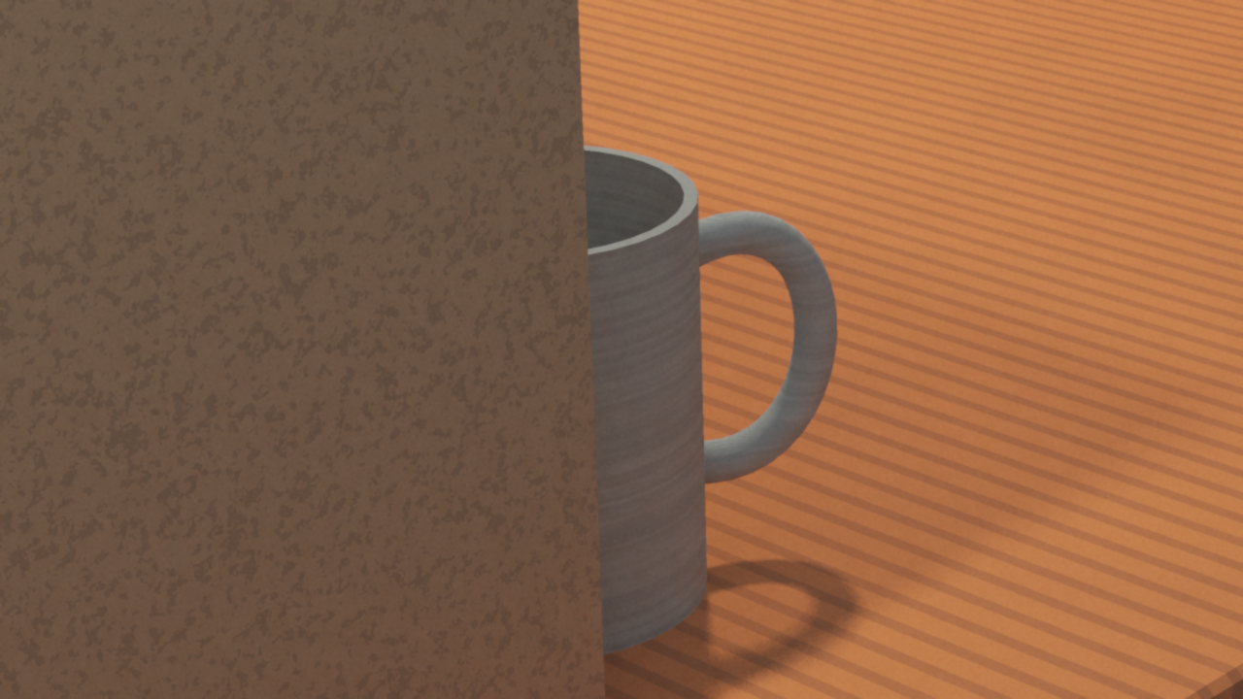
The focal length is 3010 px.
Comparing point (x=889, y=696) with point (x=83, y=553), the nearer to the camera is point (x=83, y=553).
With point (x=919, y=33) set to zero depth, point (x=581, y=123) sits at -53 centimetres.
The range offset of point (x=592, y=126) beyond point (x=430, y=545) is 44 centimetres.
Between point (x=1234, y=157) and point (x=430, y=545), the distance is 46 centimetres.
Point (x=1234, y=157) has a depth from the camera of 95 centimetres.
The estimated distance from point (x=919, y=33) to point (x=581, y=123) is 55 centimetres.
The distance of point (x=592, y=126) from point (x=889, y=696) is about 40 centimetres.
